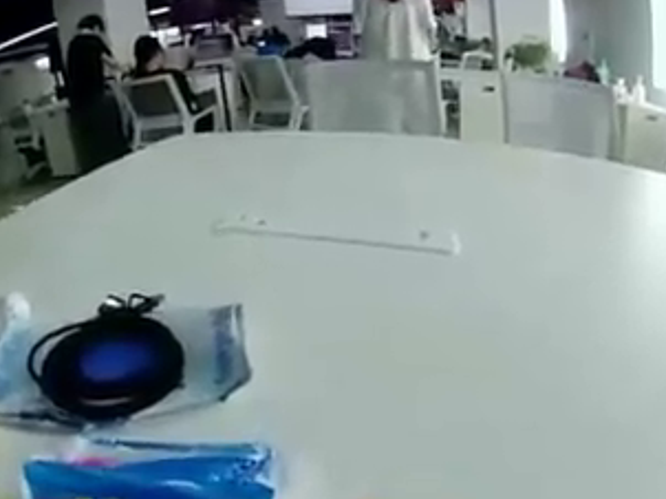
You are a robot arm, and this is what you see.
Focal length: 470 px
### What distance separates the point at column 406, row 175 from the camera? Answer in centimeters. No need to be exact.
75 centimetres

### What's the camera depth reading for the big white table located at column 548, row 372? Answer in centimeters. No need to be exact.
32 centimetres

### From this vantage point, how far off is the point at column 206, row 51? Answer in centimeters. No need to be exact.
353 centimetres

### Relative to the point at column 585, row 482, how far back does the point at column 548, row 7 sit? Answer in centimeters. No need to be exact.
431 centimetres

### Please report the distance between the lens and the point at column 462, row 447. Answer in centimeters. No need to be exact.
26 centimetres

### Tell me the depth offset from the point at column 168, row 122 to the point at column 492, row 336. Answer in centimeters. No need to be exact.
-245 centimetres

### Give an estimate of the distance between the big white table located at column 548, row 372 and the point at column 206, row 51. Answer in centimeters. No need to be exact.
384 centimetres

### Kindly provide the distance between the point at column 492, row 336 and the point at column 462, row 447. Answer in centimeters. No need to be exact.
12 centimetres

